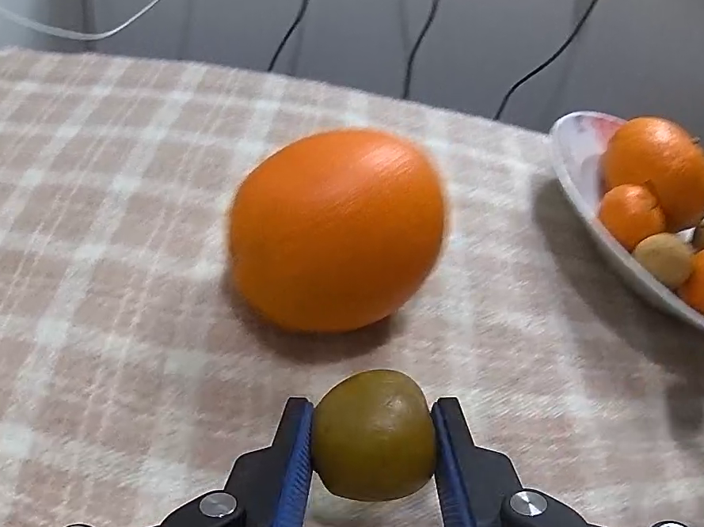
Suppose a camera move to centre the white flowered plate @ (578, 138) is too large. Which side of centre will the white flowered plate @ (578, 138) end up on, left or right?

left

Which side should I shove the white flowered plate @ (578, 138) from, left or right, so it slides out of the frame across the more distant side edge?

right

